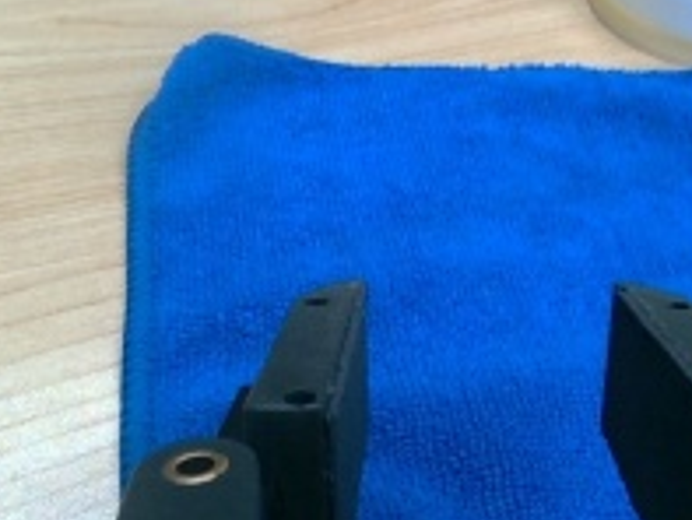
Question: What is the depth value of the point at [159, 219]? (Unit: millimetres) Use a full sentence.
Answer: The camera sees the point at [159, 219] at a depth of 188 mm.

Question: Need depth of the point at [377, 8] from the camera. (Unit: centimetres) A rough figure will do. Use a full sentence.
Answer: The camera is separated from the point at [377, 8] by 26 cm.

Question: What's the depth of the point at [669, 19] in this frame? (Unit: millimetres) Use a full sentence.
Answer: The camera is separated from the point at [669, 19] by 256 mm.

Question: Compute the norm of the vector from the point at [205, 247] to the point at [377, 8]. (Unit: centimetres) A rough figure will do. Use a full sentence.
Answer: Between the point at [205, 247] and the point at [377, 8], the distance is 12 cm.

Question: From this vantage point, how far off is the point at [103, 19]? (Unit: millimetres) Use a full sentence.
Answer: The point at [103, 19] lies at roughly 241 mm from the camera.

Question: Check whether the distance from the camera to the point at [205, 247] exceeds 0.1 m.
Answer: yes

